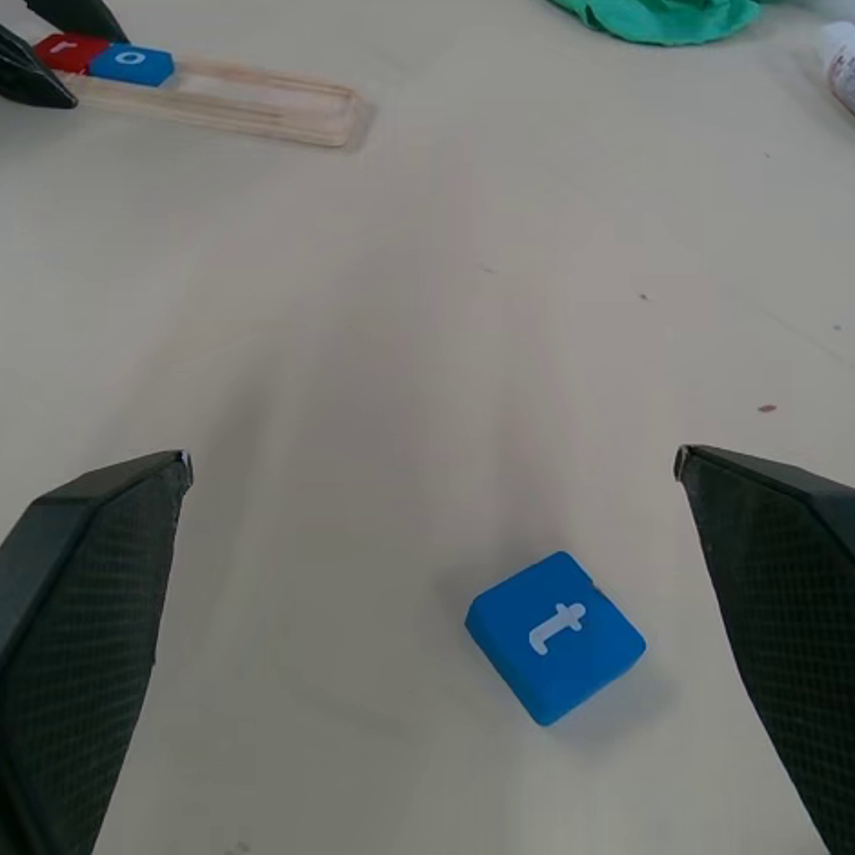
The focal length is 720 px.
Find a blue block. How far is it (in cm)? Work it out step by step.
Pixel: (544, 626)
Opposite edges: (512, 577), (597, 691)
Size in pixels = √((597 - 512)² + (691 - 577)²) = 142 px
True size ≈ 3.3 cm
Depth = focal length · true size / size in pixels = 720 · 3.3 / 142 = 16.7 cm
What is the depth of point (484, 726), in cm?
16.3
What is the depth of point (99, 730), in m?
0.070
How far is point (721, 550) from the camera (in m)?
0.092
